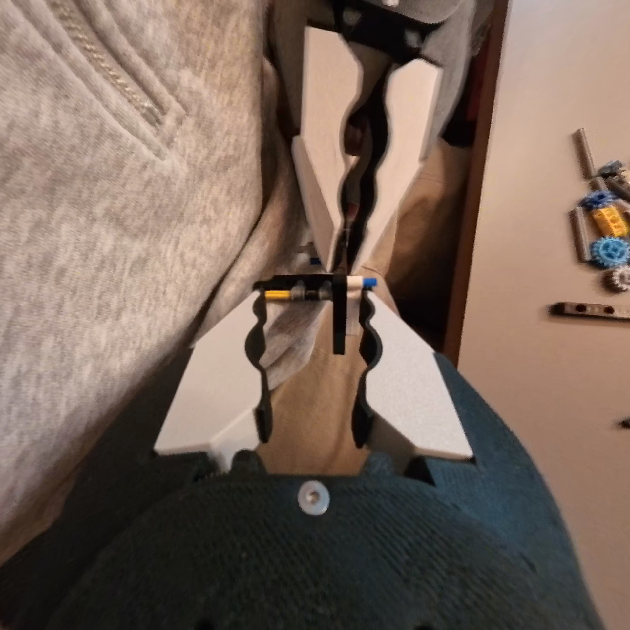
* **depth reading for point <327, 452>:** 9.1 inches.
* **farthest of point <562, 225> and point <217, 270>:** Point <562, 225>.
* **shallower of point <457, 203> and point <312, 245>:** Point <312, 245>.
